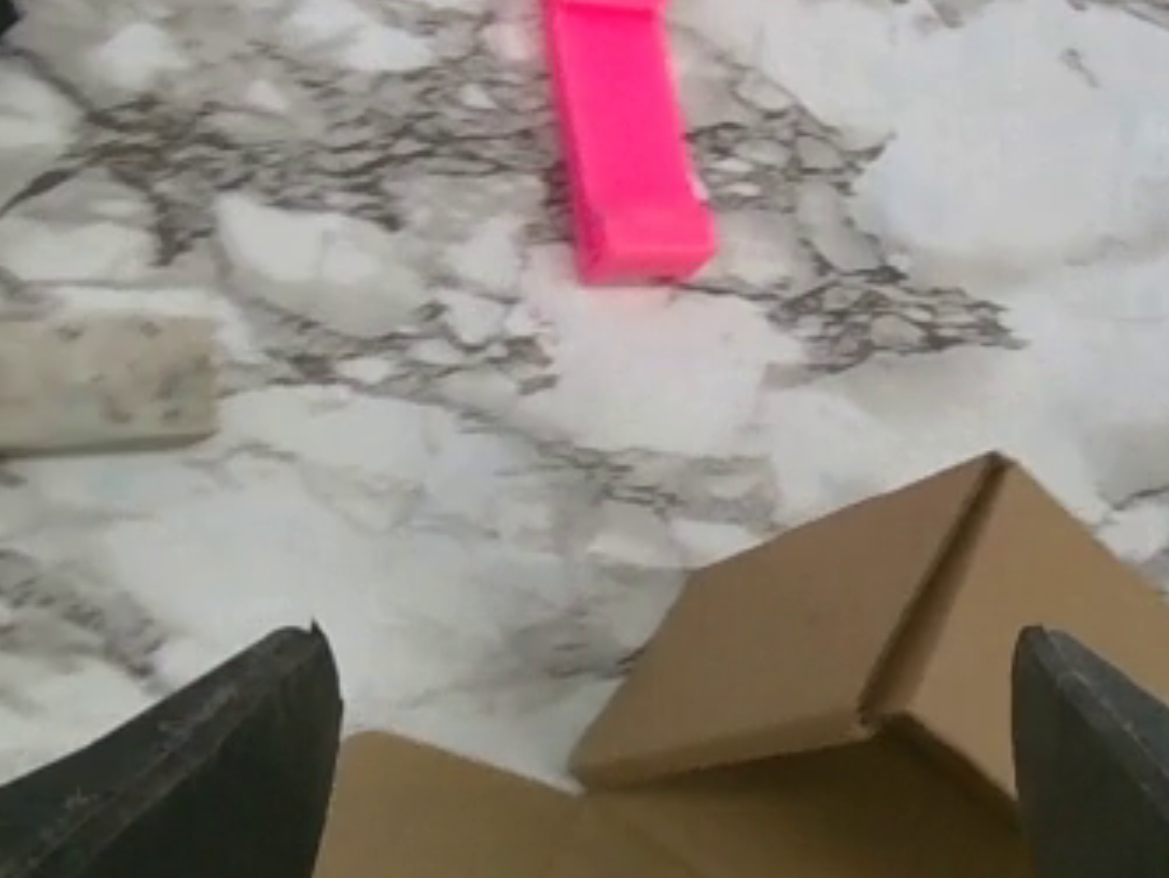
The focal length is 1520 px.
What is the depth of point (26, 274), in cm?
25.2
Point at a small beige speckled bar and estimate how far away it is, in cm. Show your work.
Position in the image: (75, 383)
Edge pixels: (29, 322), (35, 452)
Apparent span = sqrt((35 - 29)^2 + (452 - 322)^2) = 130 px
Actual span: about 2.1 cm
Depth = focal length * actual span / apparent span = 1520 * 2.1 / 130 = 24.6 cm
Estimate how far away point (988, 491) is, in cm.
23.0
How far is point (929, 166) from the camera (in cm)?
35.9
